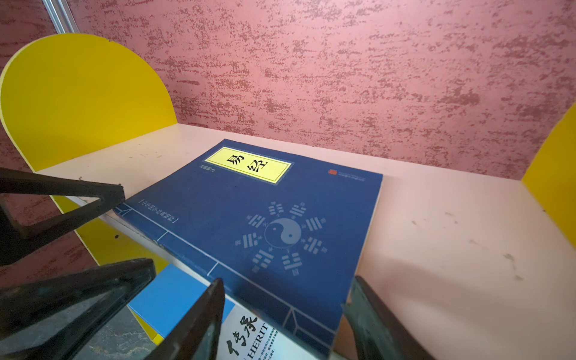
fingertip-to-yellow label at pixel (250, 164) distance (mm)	129
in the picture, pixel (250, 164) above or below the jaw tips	above
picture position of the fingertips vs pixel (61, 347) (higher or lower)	higher
